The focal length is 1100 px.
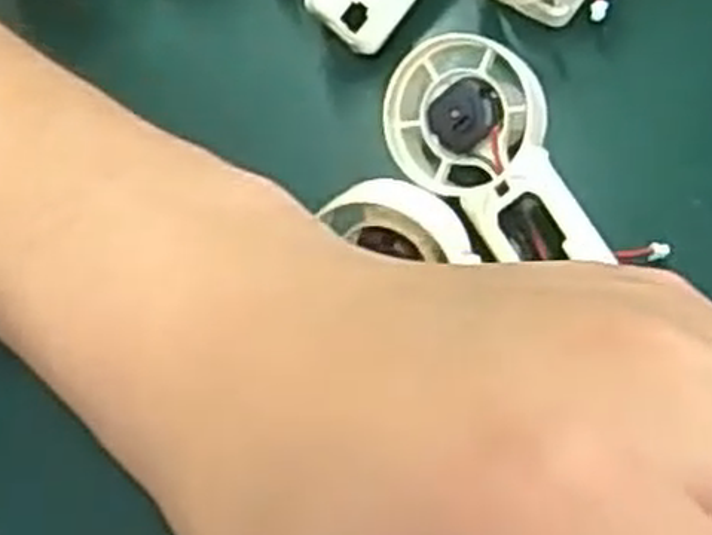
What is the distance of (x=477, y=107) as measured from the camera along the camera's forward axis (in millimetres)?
267

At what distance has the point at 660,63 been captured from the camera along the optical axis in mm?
299

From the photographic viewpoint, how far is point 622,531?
0.411 ft

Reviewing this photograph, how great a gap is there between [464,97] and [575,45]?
0.053 metres

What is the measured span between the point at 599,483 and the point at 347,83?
20.9 cm

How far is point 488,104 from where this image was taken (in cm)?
26.6

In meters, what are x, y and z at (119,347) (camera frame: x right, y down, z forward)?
(-0.038, 0.012, 0.183)

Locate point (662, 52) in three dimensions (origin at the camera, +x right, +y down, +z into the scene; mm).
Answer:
(87, -61, 300)

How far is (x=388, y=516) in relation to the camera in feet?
0.460

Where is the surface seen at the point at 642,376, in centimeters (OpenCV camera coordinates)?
(3.7, 1.4, 14.0)

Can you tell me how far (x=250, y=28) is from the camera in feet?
1.090

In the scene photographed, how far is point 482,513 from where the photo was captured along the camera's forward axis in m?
0.132

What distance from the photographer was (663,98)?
29.7 cm

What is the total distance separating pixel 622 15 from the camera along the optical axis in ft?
0.991

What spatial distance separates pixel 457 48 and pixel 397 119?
0.025 m
